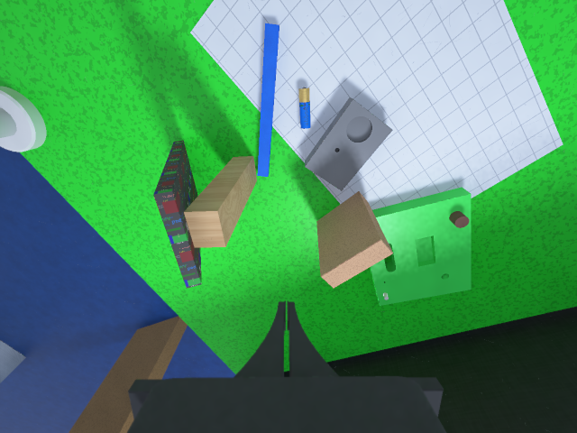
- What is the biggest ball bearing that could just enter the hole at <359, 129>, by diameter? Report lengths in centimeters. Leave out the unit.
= 3
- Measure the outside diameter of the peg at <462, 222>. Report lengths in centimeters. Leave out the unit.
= 2
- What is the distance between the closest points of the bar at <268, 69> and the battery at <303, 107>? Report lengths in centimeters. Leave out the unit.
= 3
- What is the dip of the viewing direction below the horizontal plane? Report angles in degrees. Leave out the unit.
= 61
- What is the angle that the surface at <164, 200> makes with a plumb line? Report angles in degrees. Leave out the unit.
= 68
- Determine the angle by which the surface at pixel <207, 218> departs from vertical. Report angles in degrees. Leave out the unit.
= 90
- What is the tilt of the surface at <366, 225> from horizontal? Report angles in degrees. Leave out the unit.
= 90
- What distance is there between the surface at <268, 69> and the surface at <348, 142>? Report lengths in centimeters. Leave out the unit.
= 14
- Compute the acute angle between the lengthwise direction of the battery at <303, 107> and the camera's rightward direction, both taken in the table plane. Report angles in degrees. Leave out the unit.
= 86
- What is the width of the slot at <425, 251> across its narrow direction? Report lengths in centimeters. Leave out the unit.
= 3
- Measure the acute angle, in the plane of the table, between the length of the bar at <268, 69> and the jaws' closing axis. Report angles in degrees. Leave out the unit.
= 84
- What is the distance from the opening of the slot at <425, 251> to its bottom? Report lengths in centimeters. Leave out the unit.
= 1
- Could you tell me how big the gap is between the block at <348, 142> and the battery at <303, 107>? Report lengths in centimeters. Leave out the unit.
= 2
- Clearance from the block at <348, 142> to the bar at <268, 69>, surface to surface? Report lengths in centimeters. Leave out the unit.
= 5
